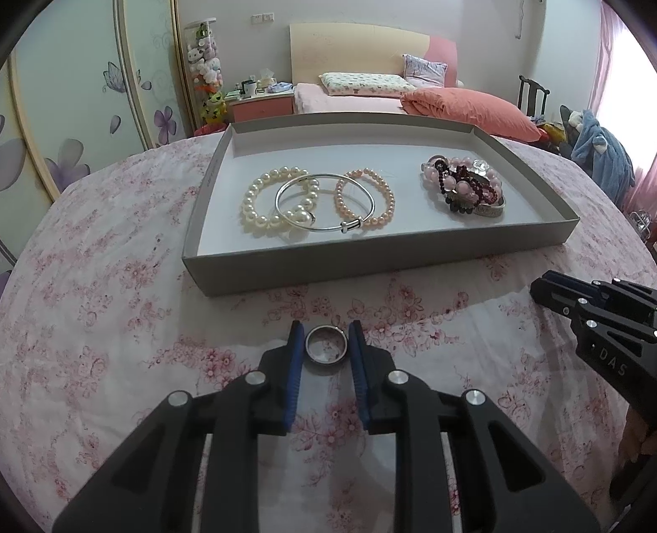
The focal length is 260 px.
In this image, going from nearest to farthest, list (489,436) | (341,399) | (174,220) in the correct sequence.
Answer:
(489,436) → (341,399) → (174,220)

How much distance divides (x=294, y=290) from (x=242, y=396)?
8.3 centimetres

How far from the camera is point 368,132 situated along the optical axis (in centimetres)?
27.2

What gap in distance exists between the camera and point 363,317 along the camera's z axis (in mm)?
135

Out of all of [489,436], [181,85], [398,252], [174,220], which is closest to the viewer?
[489,436]

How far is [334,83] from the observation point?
1.405 meters

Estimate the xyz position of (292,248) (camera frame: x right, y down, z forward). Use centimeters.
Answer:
(-1.7, -0.8, 11.9)

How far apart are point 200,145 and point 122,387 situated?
30.4 cm

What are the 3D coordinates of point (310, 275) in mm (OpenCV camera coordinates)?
(-10, 5, 139)

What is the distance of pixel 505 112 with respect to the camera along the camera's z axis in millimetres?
910

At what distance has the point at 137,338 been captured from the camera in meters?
0.119

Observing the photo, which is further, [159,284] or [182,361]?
[159,284]

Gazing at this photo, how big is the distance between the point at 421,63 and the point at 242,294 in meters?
2.321

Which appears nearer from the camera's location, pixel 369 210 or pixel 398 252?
pixel 398 252

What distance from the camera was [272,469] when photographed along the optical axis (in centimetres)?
8.4

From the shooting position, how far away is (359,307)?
0.455 ft

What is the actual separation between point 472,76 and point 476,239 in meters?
2.784

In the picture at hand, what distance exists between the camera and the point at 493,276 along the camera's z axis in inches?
6.02

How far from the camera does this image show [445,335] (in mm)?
127

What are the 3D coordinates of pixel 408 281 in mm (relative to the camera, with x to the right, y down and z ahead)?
(48, 9, 150)

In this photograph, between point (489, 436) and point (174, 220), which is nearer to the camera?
point (489, 436)

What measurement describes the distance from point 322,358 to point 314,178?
14.6cm

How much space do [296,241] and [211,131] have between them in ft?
6.224
